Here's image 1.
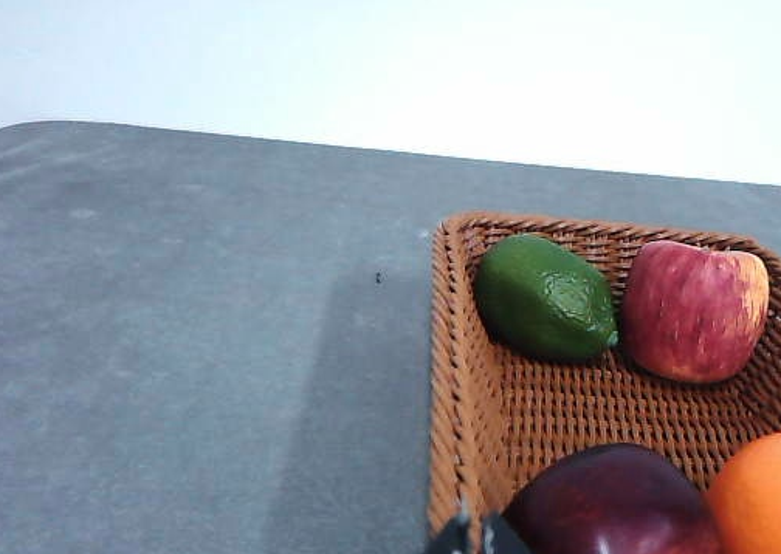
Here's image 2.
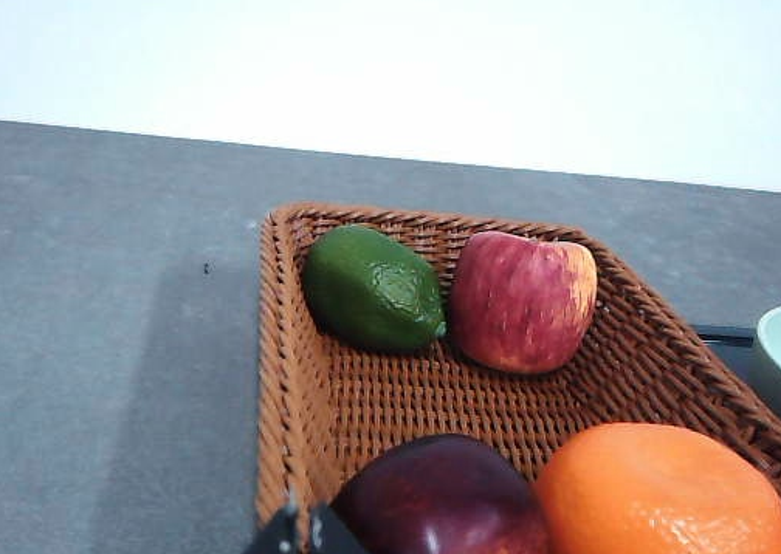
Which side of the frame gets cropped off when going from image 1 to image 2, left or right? Left.
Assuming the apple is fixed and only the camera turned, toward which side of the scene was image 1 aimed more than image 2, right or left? Left.
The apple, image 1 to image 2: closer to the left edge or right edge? Left edge.
